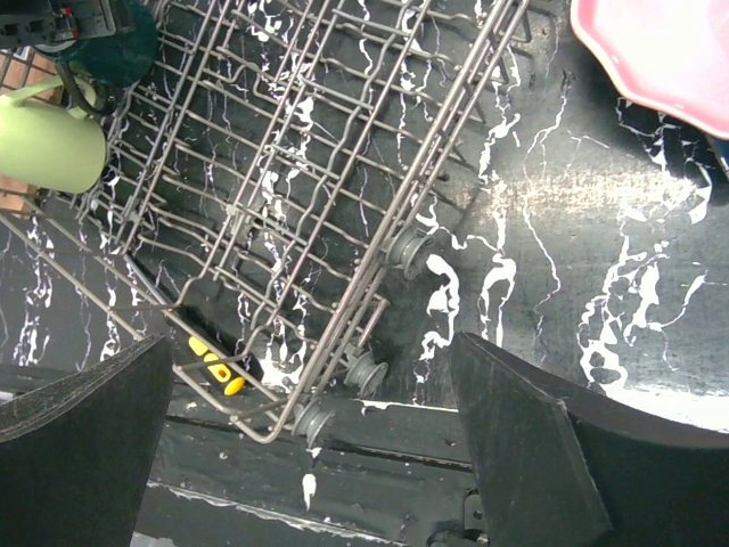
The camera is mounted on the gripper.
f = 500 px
depth of pixel (71, 291) ... 514 mm
depth of pixel (358, 26) ... 397 mm
depth of pixel (122, 147) ... 487 mm
depth of pixel (653, 313) ... 323 mm
depth of pixel (714, 42) ... 278 mm
